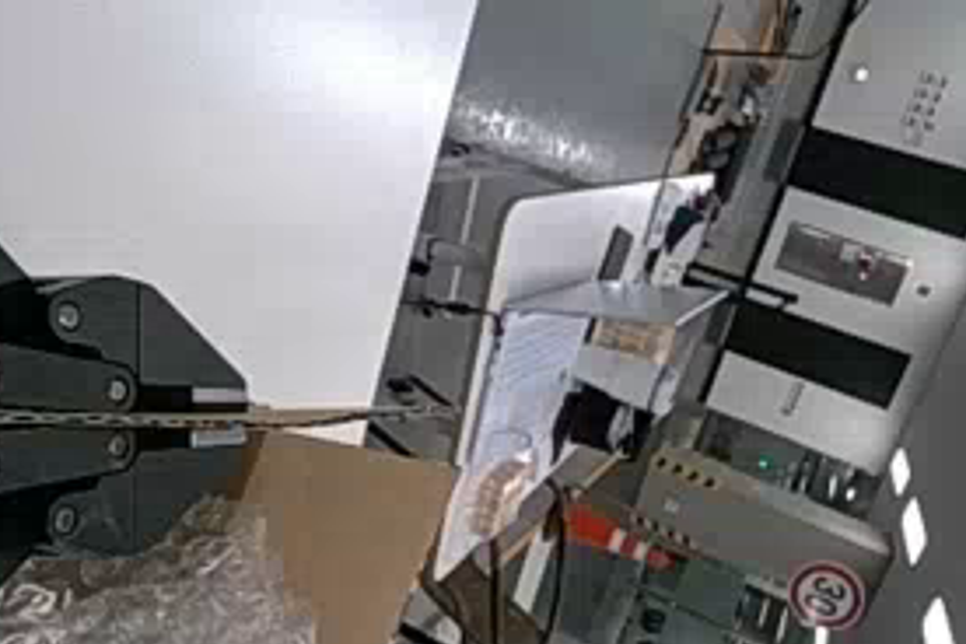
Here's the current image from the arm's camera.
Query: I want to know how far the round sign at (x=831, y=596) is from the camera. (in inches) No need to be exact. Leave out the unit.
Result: 187
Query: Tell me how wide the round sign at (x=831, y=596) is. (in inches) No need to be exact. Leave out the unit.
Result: 18
